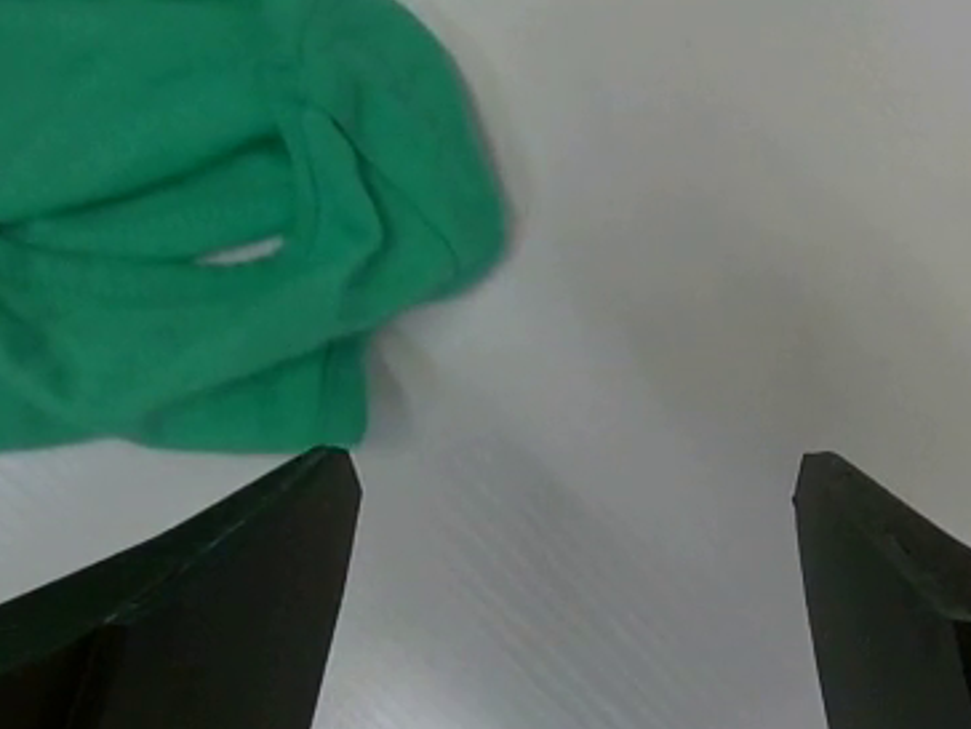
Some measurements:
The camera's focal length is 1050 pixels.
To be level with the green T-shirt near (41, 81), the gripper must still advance 8cm.
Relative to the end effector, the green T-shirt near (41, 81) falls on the left.
